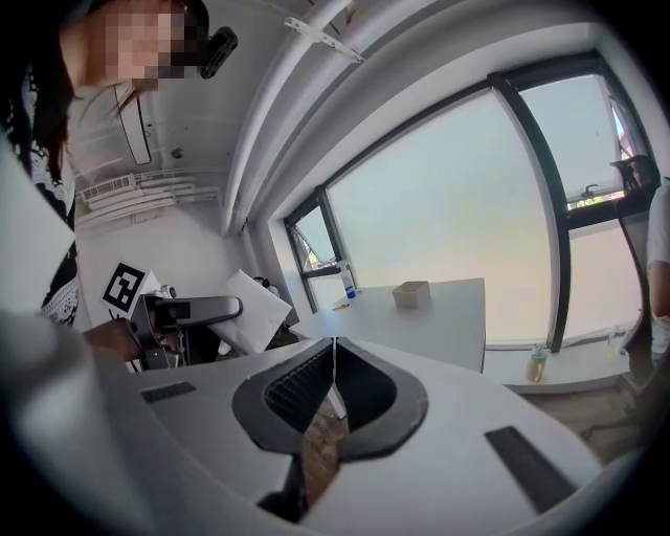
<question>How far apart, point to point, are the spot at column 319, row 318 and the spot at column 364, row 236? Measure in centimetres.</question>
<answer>90.1 cm</answer>
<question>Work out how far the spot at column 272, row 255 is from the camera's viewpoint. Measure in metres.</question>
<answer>2.170 m</answer>
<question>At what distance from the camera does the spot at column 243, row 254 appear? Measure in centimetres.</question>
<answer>262.2 cm</answer>
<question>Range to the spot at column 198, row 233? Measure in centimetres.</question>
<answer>217.6 cm</answer>
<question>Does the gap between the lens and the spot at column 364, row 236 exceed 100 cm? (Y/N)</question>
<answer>Y</answer>
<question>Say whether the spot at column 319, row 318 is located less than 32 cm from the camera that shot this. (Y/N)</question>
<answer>N</answer>
